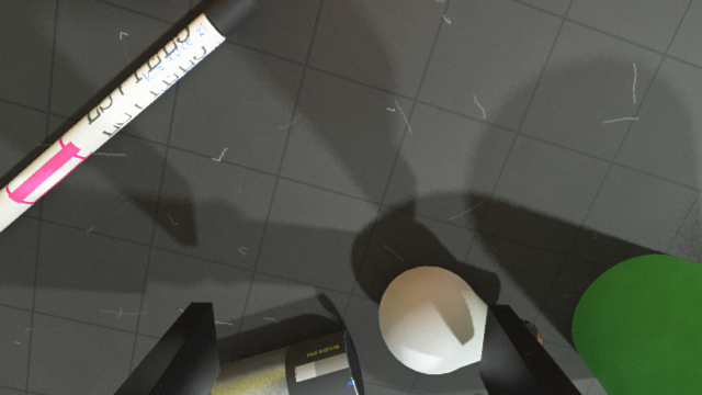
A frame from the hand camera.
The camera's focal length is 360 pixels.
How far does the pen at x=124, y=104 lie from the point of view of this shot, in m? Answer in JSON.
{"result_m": 0.108}
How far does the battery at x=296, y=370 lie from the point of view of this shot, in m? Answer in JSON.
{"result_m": 0.123}
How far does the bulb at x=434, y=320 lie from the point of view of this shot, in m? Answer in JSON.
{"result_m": 0.107}
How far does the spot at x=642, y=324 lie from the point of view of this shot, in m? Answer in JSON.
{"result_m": 0.115}
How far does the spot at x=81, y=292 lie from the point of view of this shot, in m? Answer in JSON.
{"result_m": 0.134}
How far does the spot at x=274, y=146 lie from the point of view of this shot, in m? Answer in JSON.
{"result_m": 0.122}
